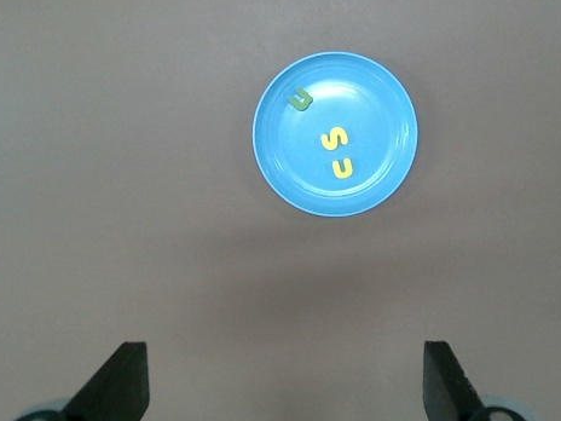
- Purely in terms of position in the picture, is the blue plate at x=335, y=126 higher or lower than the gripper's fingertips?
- higher
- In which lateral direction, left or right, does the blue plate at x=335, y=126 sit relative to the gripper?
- right
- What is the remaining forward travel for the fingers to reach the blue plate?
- approx. 42.2 centimetres
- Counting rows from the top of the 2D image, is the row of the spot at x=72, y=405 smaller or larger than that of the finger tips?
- larger
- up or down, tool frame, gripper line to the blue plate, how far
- up 8.5 centimetres
